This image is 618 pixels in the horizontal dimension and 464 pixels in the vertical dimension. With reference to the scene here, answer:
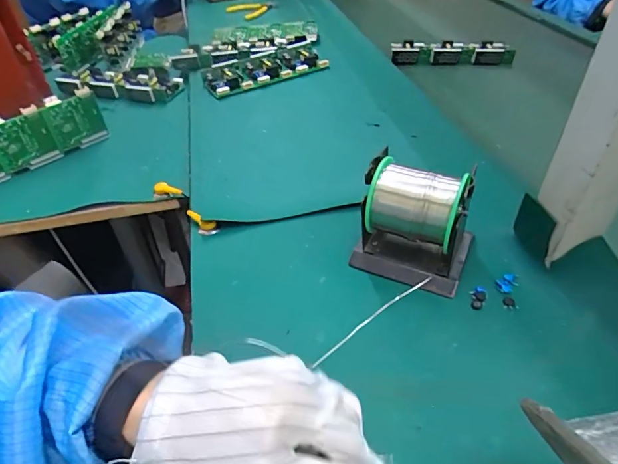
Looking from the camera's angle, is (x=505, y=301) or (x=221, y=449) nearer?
(x=221, y=449)

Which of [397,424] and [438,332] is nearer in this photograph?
[397,424]

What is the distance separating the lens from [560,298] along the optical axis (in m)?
0.329

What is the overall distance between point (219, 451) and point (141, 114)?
2.110 feet

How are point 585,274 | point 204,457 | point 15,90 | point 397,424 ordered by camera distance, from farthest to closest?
point 15,90 > point 585,274 > point 397,424 > point 204,457

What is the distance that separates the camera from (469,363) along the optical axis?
0.312 meters

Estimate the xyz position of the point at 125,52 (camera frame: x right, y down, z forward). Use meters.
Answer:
(-0.362, -0.354, 0.845)

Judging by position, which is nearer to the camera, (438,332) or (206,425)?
(206,425)

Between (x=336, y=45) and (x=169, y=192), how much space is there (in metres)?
0.456

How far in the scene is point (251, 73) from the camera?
0.708m

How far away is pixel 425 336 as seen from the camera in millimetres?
331

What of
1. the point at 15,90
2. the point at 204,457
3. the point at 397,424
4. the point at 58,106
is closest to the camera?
the point at 204,457

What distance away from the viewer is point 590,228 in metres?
0.326

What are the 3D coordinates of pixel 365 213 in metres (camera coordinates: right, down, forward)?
(0.050, -0.016, 0.373)

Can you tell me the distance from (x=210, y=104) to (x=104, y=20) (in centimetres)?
35.1

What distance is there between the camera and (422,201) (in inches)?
13.84

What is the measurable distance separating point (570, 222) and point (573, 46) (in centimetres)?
40.7

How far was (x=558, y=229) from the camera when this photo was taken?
329 millimetres

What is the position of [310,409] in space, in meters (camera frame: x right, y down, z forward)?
(0.001, 0.093, 0.224)

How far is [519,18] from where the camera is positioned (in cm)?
73.4

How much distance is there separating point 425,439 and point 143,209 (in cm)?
40.2

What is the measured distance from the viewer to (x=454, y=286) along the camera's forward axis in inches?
14.08

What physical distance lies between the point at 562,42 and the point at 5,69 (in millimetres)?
802
